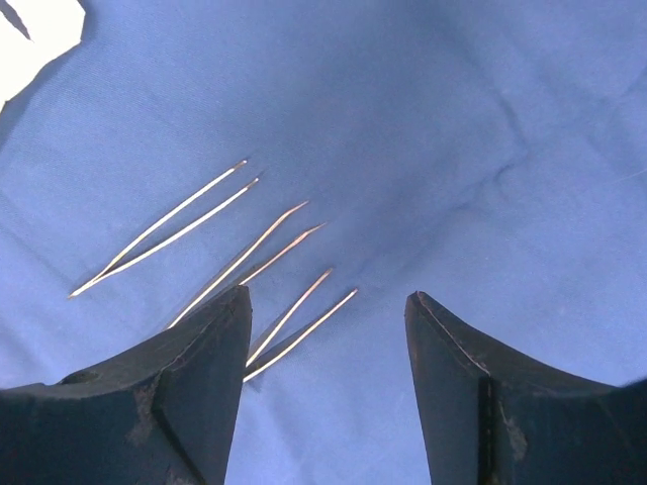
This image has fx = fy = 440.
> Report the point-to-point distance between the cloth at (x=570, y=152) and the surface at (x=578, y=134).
0.7 centimeters
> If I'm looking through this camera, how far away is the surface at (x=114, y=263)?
18.7 centimeters
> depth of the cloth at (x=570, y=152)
16.1 centimeters
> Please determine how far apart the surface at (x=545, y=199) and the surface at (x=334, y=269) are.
8.8 centimeters
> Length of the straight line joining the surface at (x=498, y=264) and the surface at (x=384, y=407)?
8.8 centimeters
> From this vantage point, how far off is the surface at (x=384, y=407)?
20.9 centimeters
